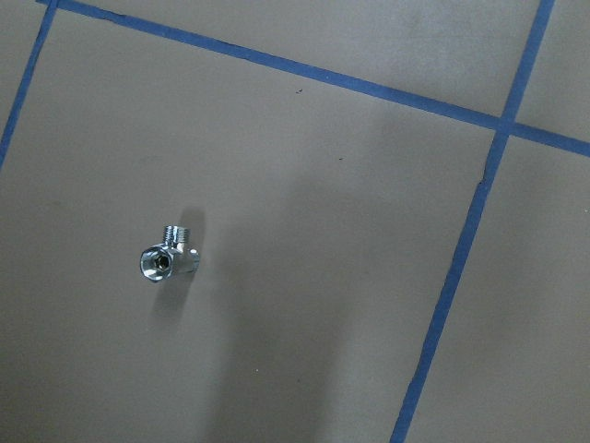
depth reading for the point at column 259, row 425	0.335 m.
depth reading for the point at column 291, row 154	0.342 m.
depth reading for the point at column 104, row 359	0.356 m.
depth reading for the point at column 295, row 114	0.343 m.
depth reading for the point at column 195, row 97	0.356 m.
